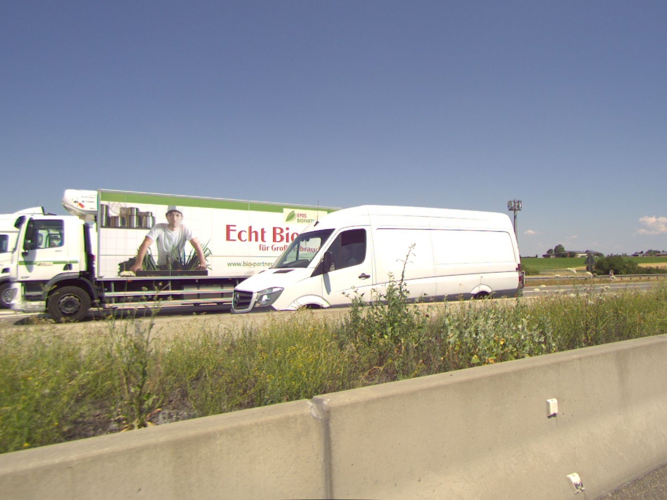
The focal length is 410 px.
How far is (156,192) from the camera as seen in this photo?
493 inches

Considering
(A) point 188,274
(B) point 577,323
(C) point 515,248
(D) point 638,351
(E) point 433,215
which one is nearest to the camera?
(D) point 638,351

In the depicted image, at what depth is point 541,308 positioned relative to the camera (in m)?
4.78

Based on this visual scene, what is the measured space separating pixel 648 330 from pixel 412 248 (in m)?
4.39

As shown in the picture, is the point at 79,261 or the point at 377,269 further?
the point at 79,261

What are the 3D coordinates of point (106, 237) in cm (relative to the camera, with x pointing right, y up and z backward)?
(-664, 36, -1199)

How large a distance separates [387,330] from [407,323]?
0.31 m

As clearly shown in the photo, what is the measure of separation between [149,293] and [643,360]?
3830 millimetres

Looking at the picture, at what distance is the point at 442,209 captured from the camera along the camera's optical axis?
8.99m

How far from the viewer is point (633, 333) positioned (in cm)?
421

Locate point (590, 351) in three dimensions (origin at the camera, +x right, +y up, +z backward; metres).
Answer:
(1.86, -0.71, -2.97)

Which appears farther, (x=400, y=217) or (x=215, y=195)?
(x=215, y=195)

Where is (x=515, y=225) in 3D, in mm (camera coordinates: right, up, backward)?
(4515, 579, -10185)

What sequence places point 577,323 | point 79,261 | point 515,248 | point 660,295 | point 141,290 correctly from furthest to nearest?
1. point 79,261
2. point 515,248
3. point 660,295
4. point 577,323
5. point 141,290

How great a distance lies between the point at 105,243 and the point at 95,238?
31cm

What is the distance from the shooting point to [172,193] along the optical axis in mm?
12767

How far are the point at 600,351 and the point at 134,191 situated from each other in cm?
1234

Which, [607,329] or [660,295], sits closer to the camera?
[607,329]

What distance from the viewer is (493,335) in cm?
301

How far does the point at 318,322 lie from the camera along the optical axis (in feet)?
10.9

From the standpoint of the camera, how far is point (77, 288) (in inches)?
464

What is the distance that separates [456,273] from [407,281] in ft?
4.55

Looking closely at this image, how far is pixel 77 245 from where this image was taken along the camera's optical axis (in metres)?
11.5
